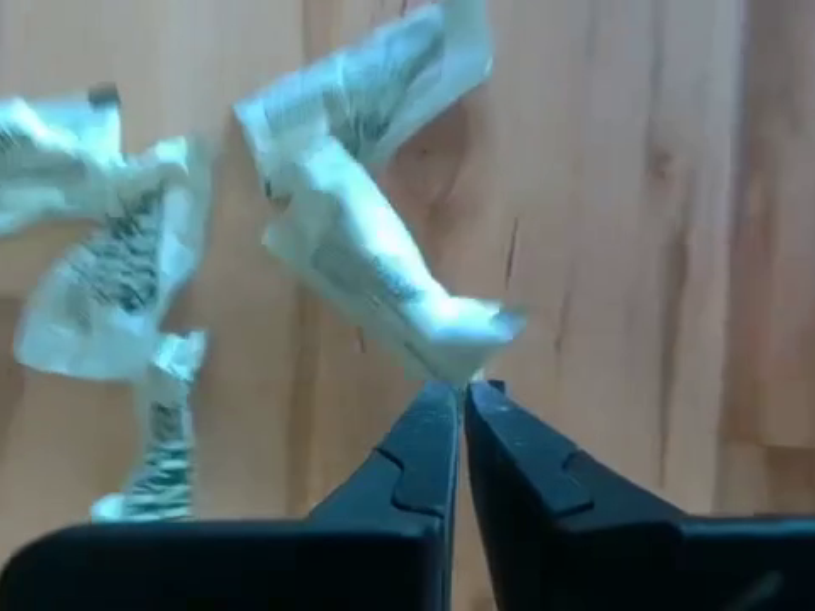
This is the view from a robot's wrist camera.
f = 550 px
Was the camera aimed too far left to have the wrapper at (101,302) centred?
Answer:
no
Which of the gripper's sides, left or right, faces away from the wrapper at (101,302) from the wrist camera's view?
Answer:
right
